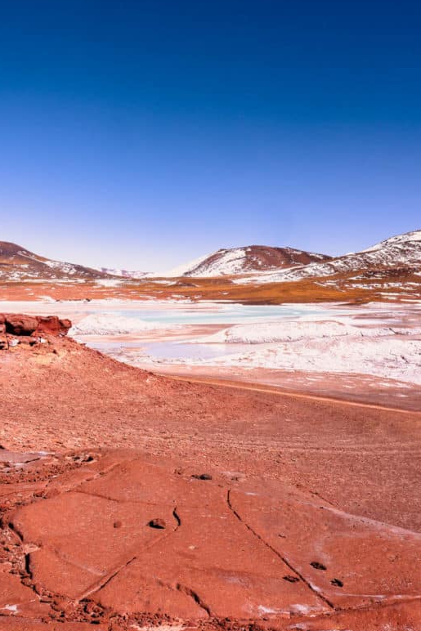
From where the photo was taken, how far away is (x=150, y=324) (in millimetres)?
43793

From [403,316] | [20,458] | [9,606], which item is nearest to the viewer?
[9,606]

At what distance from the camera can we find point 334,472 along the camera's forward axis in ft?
34.2

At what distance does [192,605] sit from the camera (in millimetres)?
4847

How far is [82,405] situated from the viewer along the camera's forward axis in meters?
14.7

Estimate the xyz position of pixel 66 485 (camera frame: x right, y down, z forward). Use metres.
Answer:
(-2.39, 2.81, 7.42)

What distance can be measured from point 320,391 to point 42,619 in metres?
15.6

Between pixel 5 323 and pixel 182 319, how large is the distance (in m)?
31.8

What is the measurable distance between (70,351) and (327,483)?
12360mm

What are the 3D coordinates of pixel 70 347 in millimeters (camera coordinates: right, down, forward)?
(-5985, 1401, 18848)

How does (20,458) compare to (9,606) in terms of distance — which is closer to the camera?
(9,606)

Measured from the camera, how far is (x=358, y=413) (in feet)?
49.9

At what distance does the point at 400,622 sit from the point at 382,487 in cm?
514

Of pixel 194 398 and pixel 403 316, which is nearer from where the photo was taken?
pixel 194 398

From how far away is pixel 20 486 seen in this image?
287 inches

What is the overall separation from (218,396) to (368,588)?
11.1m

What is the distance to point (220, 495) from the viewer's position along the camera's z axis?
7657 mm

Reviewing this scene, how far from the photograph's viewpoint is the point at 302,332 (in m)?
34.6

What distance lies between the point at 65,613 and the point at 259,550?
2.65 m

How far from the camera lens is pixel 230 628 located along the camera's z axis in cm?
456

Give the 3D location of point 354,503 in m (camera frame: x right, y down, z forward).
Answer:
(2.74, 3.60, 8.77)

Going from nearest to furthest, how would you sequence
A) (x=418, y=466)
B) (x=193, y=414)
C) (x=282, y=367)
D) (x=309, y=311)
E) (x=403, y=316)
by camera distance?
(x=418, y=466)
(x=193, y=414)
(x=282, y=367)
(x=403, y=316)
(x=309, y=311)

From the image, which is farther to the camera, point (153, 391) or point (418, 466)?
point (153, 391)
